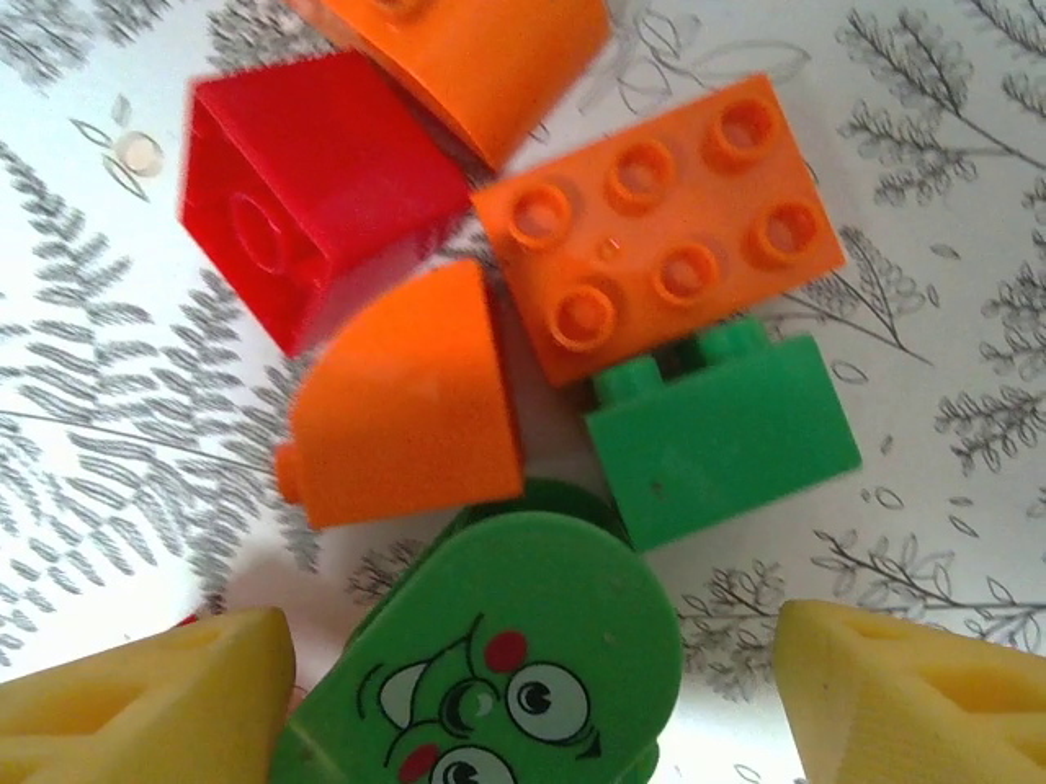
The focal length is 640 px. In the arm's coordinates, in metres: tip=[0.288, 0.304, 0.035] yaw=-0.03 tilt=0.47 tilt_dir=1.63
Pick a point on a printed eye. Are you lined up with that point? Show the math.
Printed eye: pixel (546, 694)
Spot straight below the gripper: (535, 634)
Gap right in the picture ≈ 0.001 m
Gap up in the picture ≈ 0.000 m
Picture right, in the arm's axes = (cos(yaw), sin(yaw)) = (cos(-0.03), sin(-0.03)) = (1.000, -0.030)
Picture up, in the arm's axes = (-sin(yaw), cos(yaw)) = (0.030, 1.000)
Move = gap right × picture right + gap up × picture up = 0.001 × (1.000, -0.030) + 0.000 × (0.030, 1.000) = (0.001, 0.000) m
Goal = tip + move = (0.288, 0.304) + (0.001, 0.000) = (0.289, 0.304) m
Distance to move = √(0.001² + 0.000²) = 0.001 m
Lined up (within 0.02 m)? 0.001 < 0.02, so yes
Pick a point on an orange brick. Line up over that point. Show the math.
Orange brick: pixel (680, 221)
Spot straight below the gripper: (535, 634)
Gap right in the picture ≈ 0.022 m
Gap up in the picture ≈ 0.061 m
Picture right, in the arm's axes = (cos(yaw), sin(yaw)) = (cos(-0.03), sin(-0.03)) = (1.000, -0.030)
Picture up, in the arm's axes = (-sin(yaw), cos(yaw)) = (0.030, 1.000)
Move = gap right × picture right + gap up × picture up = 0.022 × (1.000, -0.030) + 0.061 × (0.030, 1.000) = (0.024, 0.060) m
Goal = tip + move = (0.288, 0.304) + (0.024, 0.060) = (0.312, 0.364) m
Distance to move = √(0.024² + 0.060²) = 0.065 m
Lined up before moving (within 0.02 m)? 0.065 ≥ 0.02, so no
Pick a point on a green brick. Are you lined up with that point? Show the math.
Green brick: pixel (713, 441)
Spot straight below the gripper: (535, 634)
Gap right in the picture ≈ 0.023 m
Gap up in the picture ≈ 0.029 m
Picture right, in the arm's axes = (cos(yaw), sin(yaw)) = (cos(-0.03), sin(-0.03)) = (1.000, -0.030)
Picture up, in the arm's axes = (-sin(yaw), cos(yaw)) = (0.030, 1.000)
Move = gap right × picture right + gap up × picture up = 0.023 × (1.000, -0.030) + 0.029 × (0.030, 1.000) = (0.024, 0.028) m
Goal = tip + move = (0.288, 0.304) + (0.024, 0.028) = (0.312, 0.332) m
Distance to move = √(0.024² + 0.028²) = 0.037 m
Lined up (within 0.02 m)? 0.037 ≥ 0.02, so no
